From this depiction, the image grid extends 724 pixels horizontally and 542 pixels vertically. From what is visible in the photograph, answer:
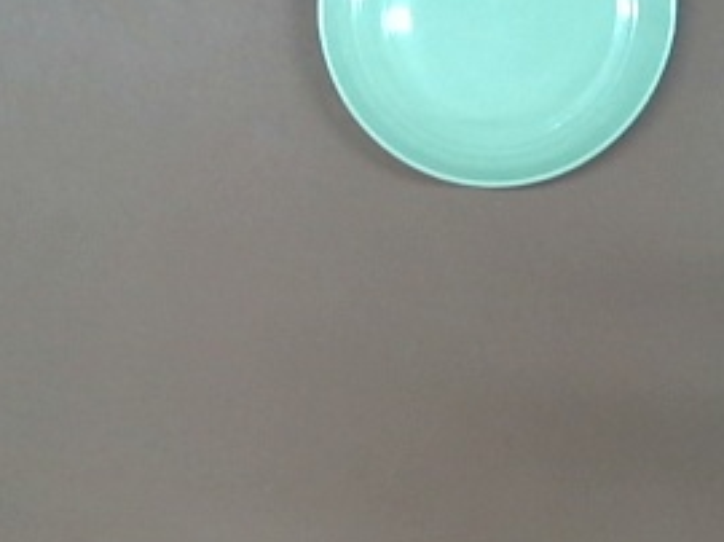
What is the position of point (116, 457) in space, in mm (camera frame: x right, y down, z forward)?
(-155, 118, 661)

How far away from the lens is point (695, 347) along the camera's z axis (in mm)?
625

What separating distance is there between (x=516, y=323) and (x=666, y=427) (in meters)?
0.11

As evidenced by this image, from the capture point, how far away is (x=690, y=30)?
23.52 inches

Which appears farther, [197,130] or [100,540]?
[100,540]

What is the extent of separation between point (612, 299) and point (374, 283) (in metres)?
0.14

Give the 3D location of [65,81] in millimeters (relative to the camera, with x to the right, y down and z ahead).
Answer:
(-177, -113, 627)

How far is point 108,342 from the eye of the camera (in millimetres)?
650

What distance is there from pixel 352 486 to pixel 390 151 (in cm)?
21.3

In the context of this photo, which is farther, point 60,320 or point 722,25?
point 60,320

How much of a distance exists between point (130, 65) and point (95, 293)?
0.462 ft

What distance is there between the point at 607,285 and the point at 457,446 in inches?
5.33

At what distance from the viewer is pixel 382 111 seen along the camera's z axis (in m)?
0.60

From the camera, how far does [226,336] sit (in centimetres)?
64.4

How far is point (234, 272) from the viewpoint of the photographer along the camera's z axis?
2.091ft

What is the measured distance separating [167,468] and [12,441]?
0.330 feet

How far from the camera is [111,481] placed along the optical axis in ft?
2.18

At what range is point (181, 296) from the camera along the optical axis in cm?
64.2

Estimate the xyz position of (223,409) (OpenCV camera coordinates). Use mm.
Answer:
(-86, 86, 651)

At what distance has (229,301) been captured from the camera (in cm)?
64.0
